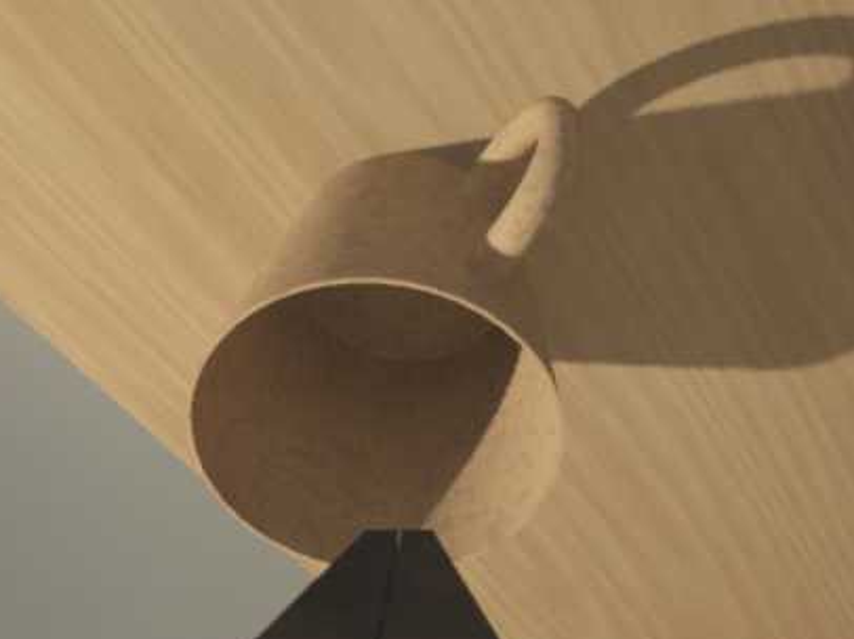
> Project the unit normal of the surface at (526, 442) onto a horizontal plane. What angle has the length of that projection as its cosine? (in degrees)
3 deg
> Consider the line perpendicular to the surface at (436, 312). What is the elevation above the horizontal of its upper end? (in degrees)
90 deg
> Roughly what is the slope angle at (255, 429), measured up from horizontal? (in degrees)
87 deg
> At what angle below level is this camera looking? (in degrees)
59 deg
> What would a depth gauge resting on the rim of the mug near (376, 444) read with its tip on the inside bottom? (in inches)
4 inches
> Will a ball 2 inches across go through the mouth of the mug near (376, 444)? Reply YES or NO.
YES
